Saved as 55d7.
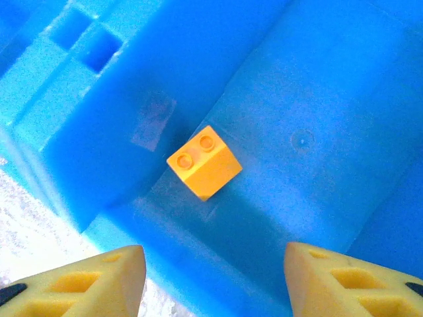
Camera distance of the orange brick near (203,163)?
It's 13.9cm away.
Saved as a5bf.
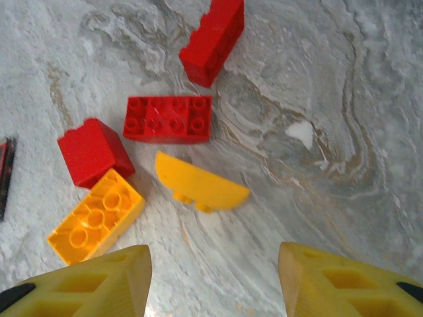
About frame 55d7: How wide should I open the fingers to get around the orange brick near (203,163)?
I'd say 3.1cm.
